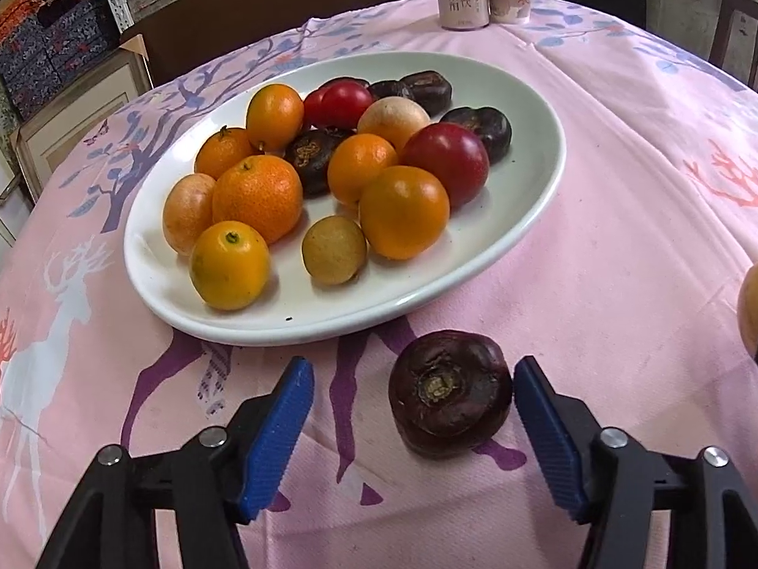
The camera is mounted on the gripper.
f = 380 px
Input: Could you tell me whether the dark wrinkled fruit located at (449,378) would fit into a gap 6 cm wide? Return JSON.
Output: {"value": true}
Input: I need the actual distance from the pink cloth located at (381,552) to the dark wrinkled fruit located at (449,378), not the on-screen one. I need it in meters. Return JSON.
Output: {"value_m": 0.064}
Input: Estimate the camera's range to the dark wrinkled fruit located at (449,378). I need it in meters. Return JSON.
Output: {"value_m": 0.115}
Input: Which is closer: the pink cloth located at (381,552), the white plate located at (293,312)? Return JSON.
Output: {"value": "pink cloth"}
